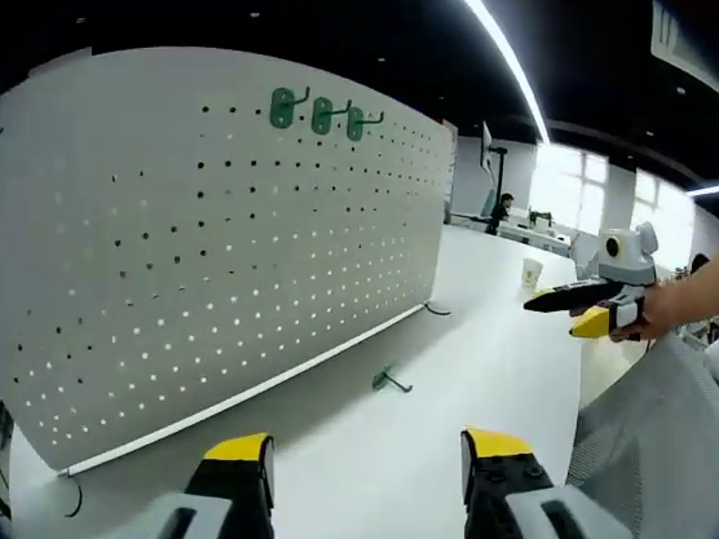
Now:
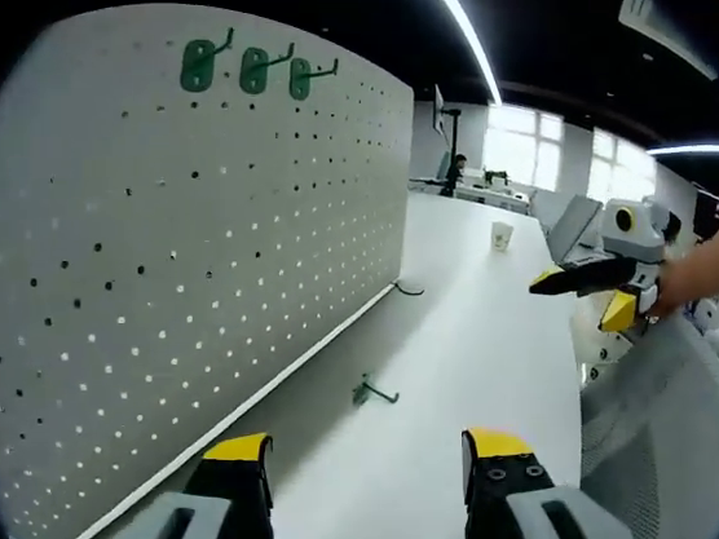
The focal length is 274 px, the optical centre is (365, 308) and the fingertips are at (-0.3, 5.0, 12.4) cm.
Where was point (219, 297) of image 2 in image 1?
[260, 287]
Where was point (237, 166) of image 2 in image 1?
[304, 187]
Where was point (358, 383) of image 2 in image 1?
[379, 372]
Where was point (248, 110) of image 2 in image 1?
[316, 146]
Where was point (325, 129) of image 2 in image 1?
[373, 165]
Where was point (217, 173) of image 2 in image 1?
[286, 191]
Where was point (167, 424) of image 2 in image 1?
[196, 381]
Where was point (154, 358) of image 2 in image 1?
[198, 323]
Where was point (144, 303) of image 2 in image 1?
[200, 278]
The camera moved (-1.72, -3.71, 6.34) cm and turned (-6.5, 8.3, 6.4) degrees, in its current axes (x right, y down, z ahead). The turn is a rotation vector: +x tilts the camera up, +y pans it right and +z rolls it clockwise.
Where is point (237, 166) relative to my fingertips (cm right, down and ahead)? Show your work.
Match in image 1: (304, 187)
Lens distortion: too large to triangulate
Estimated depth ≈ 17.1 cm
Right of the camera ≈ -9.7 cm
Down from the camera ≈ -10.8 cm
Offset = (right, down, depth) − fingertips = (-9.7, -10.8, 17.1) − (-0.3, 5.0, 12.4) = (-9.4, -15.8, 4.7) cm
Between the fingers? no
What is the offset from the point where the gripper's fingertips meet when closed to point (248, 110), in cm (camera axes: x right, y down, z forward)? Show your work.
Match in image 1: (316, 146)
Lens distortion: too large to triangulate
Estimated depth ≈ 15.5 cm
Right of the camera ≈ -8.9 cm
Down from the camera ≈ -15.2 cm
Offset = (right, down, depth) − fingertips = (-8.9, -15.2, 15.5) − (-0.3, 5.0, 12.4) = (-8.6, -20.2, 3.1) cm
Between the fingers? no
